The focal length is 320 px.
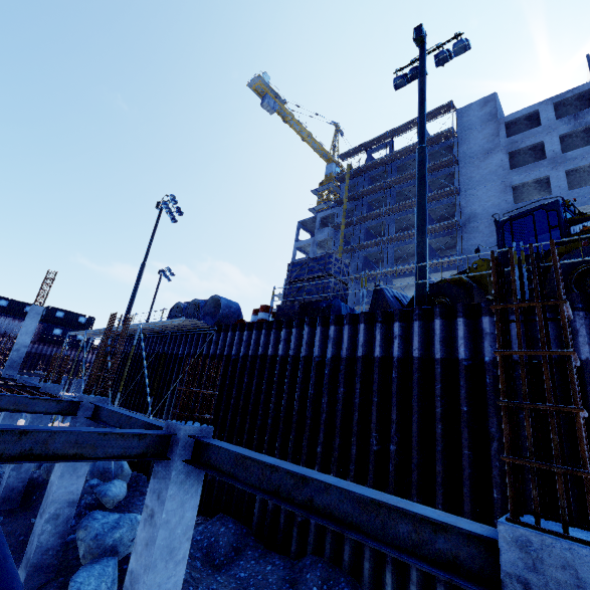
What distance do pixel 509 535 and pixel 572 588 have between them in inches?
14.2

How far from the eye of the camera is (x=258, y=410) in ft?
34.8

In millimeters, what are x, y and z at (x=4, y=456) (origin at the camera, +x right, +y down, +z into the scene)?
(-3450, 1917, 3884)

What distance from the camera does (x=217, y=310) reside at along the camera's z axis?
16348 mm

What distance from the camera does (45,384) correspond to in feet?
39.2

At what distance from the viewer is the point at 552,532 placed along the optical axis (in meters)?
2.17

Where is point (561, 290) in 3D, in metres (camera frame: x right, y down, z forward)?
(2.13, -0.04, 2.56)

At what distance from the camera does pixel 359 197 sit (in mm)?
43129

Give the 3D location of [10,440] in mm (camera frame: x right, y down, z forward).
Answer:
(-3428, 1751, 3936)

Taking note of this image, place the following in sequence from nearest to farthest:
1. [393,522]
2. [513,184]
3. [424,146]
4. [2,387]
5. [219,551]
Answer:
[393,522] → [219,551] → [424,146] → [2,387] → [513,184]

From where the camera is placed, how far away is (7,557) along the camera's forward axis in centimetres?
617

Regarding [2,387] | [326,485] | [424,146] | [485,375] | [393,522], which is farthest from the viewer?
[2,387]

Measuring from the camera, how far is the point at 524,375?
8.38 feet

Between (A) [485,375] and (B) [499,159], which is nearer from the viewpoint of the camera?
(A) [485,375]

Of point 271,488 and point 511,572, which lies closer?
point 511,572

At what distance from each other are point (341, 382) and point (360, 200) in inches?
1512

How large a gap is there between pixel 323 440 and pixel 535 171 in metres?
34.0

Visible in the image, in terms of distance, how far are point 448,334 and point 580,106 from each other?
3915 cm

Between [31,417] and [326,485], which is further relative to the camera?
[31,417]

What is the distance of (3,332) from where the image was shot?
38.9m

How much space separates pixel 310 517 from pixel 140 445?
2.98 m

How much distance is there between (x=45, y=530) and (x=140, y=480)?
229 inches

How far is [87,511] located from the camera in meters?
10.5
